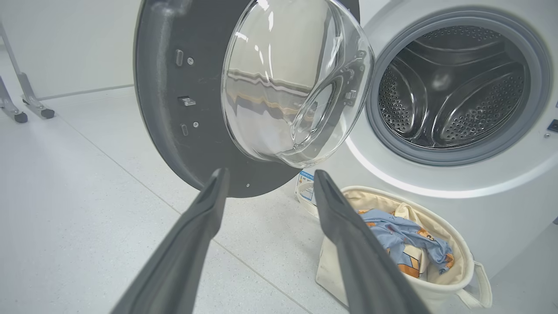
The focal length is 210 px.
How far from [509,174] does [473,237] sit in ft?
0.61

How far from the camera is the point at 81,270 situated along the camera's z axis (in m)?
0.55

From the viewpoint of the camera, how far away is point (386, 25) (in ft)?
1.58

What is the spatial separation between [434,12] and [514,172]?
0.39 meters

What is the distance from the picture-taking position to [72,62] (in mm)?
1367

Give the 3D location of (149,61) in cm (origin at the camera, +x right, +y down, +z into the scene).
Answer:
(-13.5, -9.6, 22.3)

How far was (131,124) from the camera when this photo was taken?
1.31 metres

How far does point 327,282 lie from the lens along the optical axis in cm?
54.9

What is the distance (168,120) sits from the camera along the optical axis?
0.25m

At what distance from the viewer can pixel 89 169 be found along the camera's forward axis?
36.14 inches

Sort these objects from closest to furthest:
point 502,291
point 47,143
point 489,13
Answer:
1. point 489,13
2. point 502,291
3. point 47,143

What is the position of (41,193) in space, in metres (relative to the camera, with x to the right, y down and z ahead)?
(-0.895, 0.157, 0.771)

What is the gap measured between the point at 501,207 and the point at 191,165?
661mm

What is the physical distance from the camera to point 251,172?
39.0cm

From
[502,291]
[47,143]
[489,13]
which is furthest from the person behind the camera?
[47,143]

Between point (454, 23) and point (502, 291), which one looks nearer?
point (454, 23)

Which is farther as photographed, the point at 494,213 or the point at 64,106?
the point at 64,106

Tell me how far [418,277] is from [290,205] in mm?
460

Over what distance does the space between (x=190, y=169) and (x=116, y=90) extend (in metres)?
1.95

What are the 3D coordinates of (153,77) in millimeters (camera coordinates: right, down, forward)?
(-134, -80, 229)

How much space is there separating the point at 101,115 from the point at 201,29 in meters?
1.56

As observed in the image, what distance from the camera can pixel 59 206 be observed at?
2.396ft

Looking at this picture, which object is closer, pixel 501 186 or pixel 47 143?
pixel 501 186
